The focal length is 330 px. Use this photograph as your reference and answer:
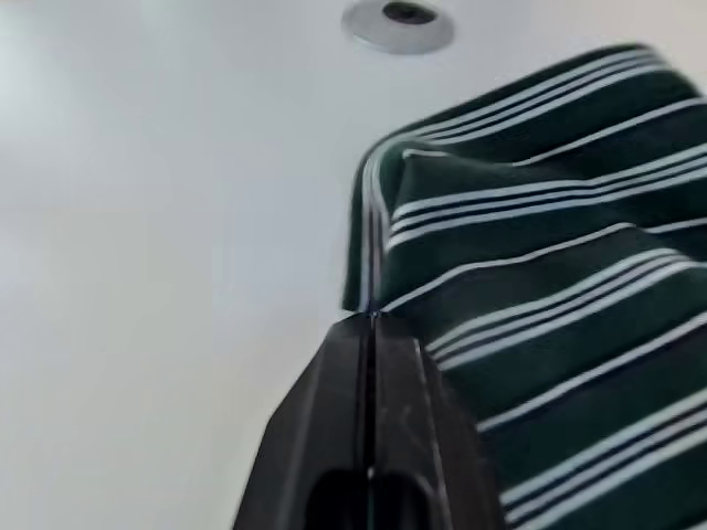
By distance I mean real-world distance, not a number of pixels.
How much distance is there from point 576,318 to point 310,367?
0.078 metres

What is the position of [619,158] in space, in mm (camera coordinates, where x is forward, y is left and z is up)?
(125, -97, 48)

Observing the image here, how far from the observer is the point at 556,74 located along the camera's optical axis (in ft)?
0.463

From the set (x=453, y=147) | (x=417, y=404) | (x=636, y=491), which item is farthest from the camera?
(x=453, y=147)

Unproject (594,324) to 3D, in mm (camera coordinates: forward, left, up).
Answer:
(96, -67, -11)

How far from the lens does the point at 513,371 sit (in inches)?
3.62

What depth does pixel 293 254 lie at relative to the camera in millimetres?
119

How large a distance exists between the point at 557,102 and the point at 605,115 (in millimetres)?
19

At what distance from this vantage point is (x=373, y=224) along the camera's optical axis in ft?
0.359

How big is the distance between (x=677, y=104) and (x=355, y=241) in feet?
0.462

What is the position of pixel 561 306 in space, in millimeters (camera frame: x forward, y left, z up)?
(98, -59, -6)

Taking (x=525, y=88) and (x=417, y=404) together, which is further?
(x=525, y=88)

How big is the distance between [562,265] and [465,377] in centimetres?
4.9

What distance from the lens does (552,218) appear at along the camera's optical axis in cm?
11.3

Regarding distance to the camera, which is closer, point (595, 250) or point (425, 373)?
point (425, 373)

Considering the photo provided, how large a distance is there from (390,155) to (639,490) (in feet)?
0.394

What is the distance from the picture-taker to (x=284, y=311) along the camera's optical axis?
10.9cm

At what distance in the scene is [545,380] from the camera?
0.091 m

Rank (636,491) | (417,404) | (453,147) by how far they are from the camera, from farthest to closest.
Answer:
(453,147) > (636,491) > (417,404)

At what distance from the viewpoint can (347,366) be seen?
0.068 meters

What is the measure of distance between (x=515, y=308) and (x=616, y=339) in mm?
29

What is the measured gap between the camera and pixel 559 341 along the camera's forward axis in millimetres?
94
